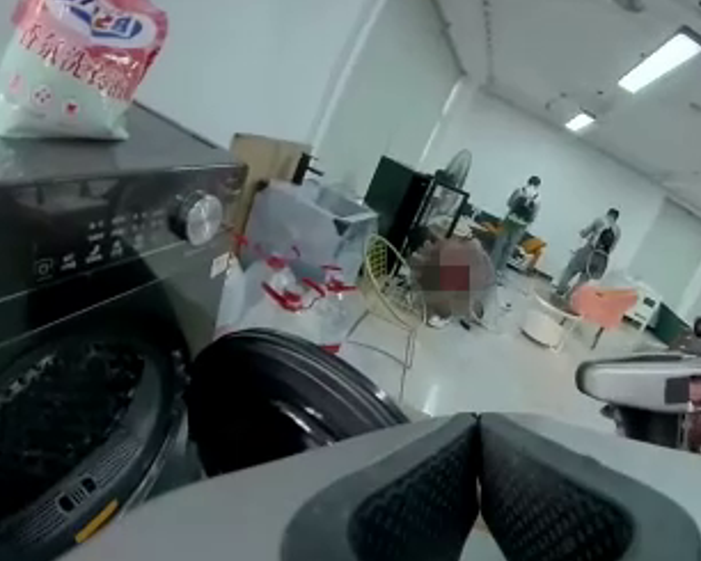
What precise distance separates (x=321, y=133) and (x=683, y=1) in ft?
8.098

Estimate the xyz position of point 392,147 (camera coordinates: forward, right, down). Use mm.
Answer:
(3767, 427, -1508)

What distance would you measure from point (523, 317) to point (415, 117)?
2749 millimetres

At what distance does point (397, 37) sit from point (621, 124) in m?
3.459

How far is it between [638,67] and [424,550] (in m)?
3.061

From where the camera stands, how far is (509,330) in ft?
10.346

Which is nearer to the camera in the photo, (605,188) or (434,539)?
(434,539)

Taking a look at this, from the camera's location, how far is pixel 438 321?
9.370 feet

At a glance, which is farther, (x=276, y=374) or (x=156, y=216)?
(x=276, y=374)

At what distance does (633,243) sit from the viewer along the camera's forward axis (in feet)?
15.316

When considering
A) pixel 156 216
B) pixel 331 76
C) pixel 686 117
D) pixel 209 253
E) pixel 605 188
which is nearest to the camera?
pixel 156 216

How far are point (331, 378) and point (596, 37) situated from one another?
11.540ft

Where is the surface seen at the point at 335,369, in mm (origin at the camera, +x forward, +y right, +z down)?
(426, -20, 107)

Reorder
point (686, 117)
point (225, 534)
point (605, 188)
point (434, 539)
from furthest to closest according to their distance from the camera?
point (605, 188), point (686, 117), point (434, 539), point (225, 534)

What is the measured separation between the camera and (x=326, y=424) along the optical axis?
417 millimetres

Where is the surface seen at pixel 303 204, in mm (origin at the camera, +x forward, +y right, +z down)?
(1668, -229, -352)

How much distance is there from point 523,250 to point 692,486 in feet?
19.468

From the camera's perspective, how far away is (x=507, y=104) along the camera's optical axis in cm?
497.3

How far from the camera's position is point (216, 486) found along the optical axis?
7.9 cm

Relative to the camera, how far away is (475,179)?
5.406 meters

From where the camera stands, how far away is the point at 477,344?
2.712 meters

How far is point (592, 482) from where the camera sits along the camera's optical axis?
0.188 feet

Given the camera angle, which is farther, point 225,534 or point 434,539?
point 434,539
